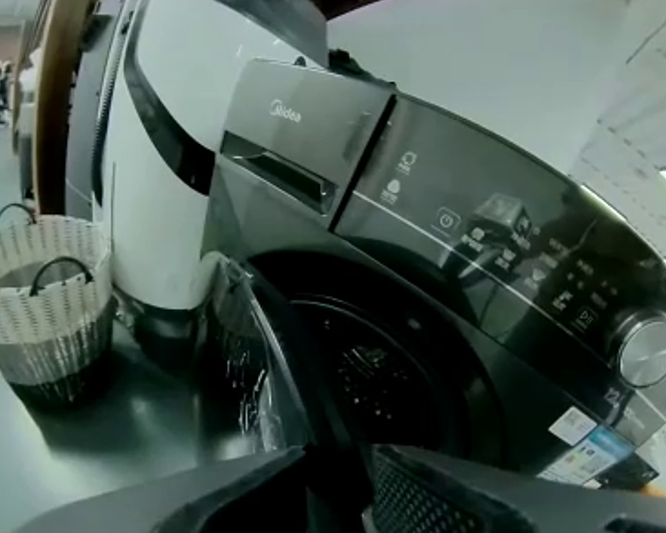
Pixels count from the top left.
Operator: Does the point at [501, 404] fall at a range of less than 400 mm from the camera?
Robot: Yes.
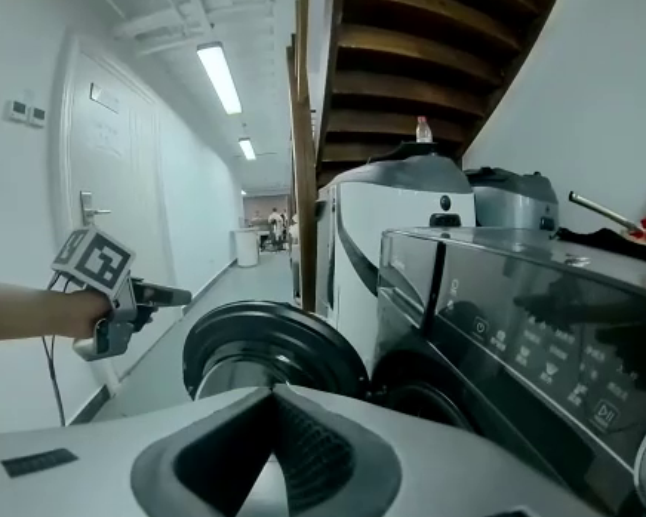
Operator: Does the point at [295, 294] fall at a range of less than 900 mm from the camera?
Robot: No.
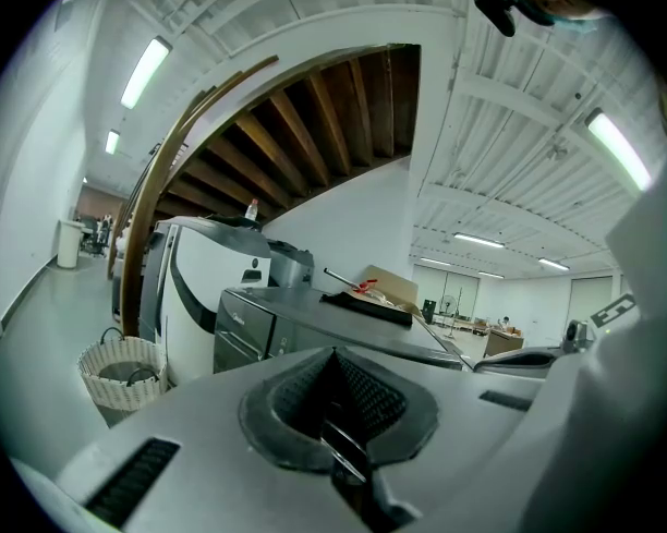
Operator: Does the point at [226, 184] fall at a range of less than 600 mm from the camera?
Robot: No.
